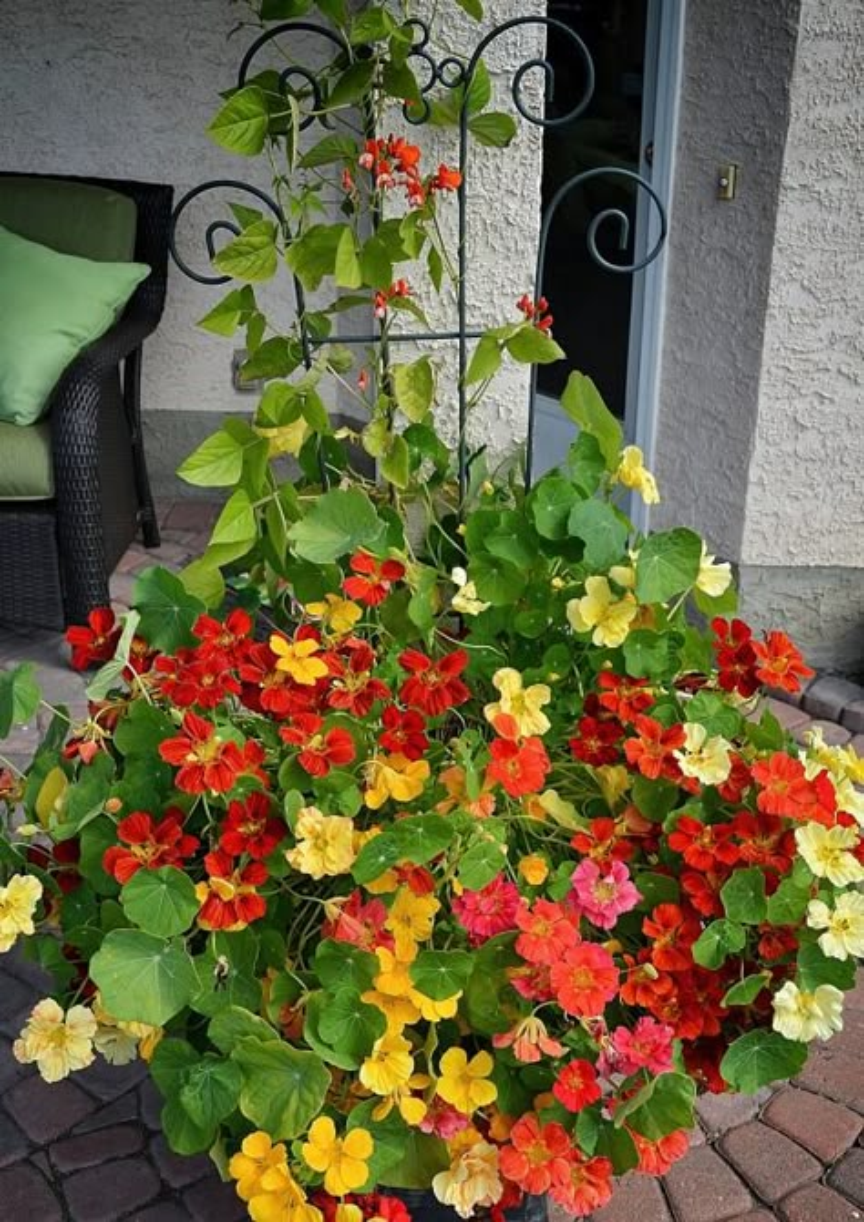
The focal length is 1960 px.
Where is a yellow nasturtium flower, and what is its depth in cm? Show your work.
Position in the image: (57, 1040)
Edges: (17, 1060), (93, 1018)
Size in pixels = √((93 - 17)² + (1060 - 1018)²) = 87 px
Real size ≈ 6.0 cm
Distance = focal length · real size / size in pixels = 1960 · 6.0 / 87 = 135.2 cm
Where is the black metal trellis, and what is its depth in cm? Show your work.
Position in the image: (421, 113)
Edges: (195, 186), (666, 234)
Size in pixels = √((666 - 195)² + (234 - 186)²) = 473 px
Real size ≈ 38.1 cm
Distance = focal length · real size / size in pixels = 1960 · 38.1 / 473 = 157.9 cm
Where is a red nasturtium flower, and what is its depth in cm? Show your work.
Position in the image: (208, 757)
Edges: (159, 745), (261, 774)
Size in pixels = √((261 - 159)² + (774 - 745)²) = 106 px
Real size ≈ 7.1 cm
Distance = focal length · real size / size in pixels = 1960 · 7.1 / 106 = 131.3 cm
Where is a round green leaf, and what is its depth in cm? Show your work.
Position in the image: (143, 976)
Edges: (93, 956), (190, 998)
Size in pixels = √((190 - 93)² + (998 - 956)²) = 106 px
Real size ≈ 6.9 cm
Distance = focal length · real size / size in pixels = 1960 · 6.9 / 106 = 127.6 cm
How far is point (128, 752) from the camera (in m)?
1.396
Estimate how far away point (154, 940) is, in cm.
129.0
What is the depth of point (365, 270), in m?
1.461
